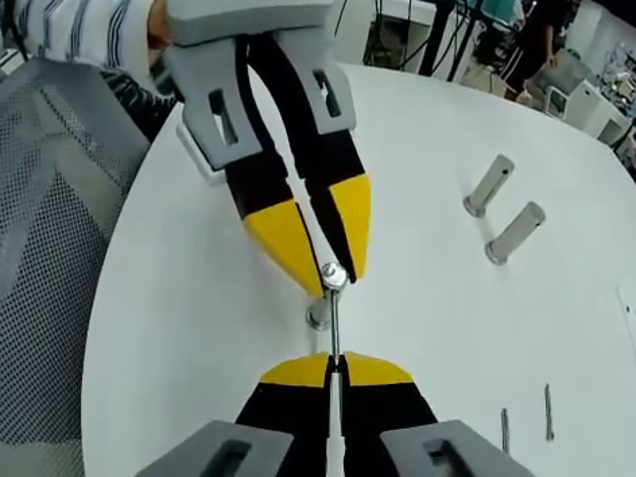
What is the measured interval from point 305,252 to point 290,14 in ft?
0.34

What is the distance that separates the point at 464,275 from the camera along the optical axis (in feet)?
0.69

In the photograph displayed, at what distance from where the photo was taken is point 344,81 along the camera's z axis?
0.12 metres

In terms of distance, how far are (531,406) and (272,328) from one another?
210 millimetres

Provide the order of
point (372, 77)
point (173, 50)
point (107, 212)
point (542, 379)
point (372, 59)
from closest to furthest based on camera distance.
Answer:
1. point (173, 50)
2. point (542, 379)
3. point (107, 212)
4. point (372, 77)
5. point (372, 59)

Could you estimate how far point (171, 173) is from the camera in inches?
9.50

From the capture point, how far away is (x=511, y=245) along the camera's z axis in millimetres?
199

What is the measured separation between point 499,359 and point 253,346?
177mm

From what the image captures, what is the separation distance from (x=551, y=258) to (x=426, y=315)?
0.18 meters

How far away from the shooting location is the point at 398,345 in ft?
0.57

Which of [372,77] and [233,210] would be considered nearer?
[233,210]

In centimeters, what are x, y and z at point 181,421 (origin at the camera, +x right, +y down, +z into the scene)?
(-8.2, 11.0, 13.1)

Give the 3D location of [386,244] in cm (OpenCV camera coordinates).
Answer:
(5.3, 0.5, 21.9)

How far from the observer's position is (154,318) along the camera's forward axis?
16.5 cm

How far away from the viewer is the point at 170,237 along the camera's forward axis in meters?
0.20

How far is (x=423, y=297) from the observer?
0.20m

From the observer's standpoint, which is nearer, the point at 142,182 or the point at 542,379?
the point at 542,379

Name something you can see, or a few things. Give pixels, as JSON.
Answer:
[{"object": "cotter", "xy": [334, 328]}]
